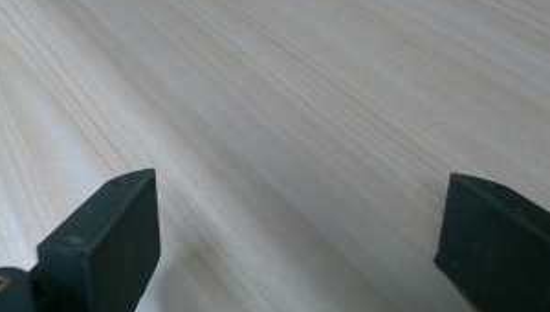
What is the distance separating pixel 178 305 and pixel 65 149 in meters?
0.085

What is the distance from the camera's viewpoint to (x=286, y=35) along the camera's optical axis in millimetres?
201

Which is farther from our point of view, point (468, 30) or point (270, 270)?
point (468, 30)

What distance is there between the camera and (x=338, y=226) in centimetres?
14.4

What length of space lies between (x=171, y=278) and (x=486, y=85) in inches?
5.94

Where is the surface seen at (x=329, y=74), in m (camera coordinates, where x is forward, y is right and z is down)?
(0.184, 0.025, -0.037)

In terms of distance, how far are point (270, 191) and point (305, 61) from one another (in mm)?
71

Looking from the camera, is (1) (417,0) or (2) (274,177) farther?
(1) (417,0)

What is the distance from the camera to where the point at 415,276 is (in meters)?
0.132

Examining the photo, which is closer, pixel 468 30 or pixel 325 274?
pixel 325 274

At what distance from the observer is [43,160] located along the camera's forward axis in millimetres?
163

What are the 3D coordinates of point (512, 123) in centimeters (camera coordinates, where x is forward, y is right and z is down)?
(16.3, 9.5, -1.3)

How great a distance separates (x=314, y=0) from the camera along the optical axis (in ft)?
0.703

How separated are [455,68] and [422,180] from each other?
61 millimetres

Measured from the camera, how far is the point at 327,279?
0.133 m

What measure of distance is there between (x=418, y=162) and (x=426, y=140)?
0.011 metres

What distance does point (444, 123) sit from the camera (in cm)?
16.5

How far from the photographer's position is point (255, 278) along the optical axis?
134 millimetres

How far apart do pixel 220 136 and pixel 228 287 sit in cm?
6.3

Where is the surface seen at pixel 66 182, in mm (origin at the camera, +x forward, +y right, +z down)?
(157, -83, 11)

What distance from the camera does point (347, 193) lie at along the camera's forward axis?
0.150m
